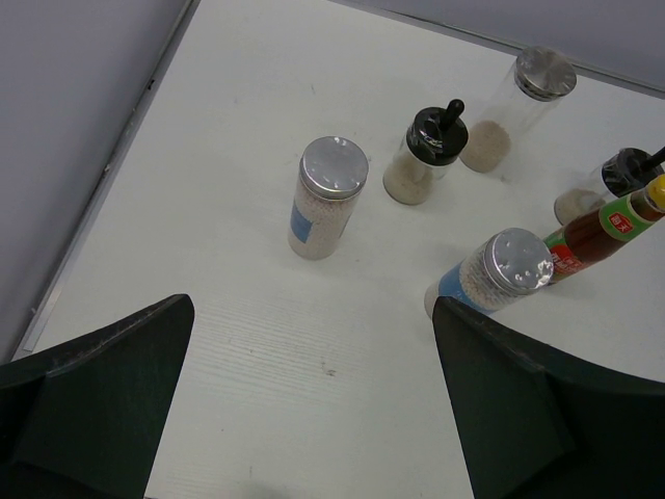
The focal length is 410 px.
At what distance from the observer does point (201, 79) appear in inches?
20.91

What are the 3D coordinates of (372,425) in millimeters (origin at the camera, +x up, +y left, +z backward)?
(-168, -45, -401)

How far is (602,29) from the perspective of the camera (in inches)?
25.32

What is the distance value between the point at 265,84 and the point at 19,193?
316 mm

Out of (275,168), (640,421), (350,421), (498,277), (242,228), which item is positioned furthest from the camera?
(275,168)

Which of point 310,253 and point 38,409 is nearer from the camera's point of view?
point 38,409

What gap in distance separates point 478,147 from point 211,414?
17.32 inches

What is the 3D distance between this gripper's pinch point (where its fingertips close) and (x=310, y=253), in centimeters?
29.3

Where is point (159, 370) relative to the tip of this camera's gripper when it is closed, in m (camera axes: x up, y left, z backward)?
(-0.017, 0.044, 0.031)

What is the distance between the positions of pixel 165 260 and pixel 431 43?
51.8 cm

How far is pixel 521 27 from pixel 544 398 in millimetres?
769

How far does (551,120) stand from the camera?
61.1 centimetres

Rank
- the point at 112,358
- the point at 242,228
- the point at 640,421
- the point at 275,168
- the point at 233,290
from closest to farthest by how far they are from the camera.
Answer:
the point at 640,421, the point at 112,358, the point at 233,290, the point at 242,228, the point at 275,168

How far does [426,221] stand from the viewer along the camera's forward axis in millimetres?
503

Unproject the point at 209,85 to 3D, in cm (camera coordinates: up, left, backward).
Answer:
(22.3, 15.4, -52.9)

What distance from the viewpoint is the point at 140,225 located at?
0.44 metres

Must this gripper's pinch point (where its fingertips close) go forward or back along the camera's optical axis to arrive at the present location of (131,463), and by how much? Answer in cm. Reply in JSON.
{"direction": "back", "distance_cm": 4.7}

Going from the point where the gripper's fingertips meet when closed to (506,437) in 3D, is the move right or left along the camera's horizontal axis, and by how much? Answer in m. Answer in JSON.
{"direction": "right", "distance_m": 0.046}

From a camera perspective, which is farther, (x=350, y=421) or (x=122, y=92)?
(x=122, y=92)

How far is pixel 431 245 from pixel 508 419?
412 millimetres

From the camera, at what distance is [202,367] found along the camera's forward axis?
1.297 feet

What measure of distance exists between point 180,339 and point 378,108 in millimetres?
500

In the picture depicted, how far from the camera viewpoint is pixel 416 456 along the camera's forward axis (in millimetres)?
396

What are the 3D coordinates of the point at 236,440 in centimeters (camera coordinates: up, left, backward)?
(-17.1, 8.4, -37.6)

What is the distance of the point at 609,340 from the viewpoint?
0.48 m

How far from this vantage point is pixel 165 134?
0.49 metres
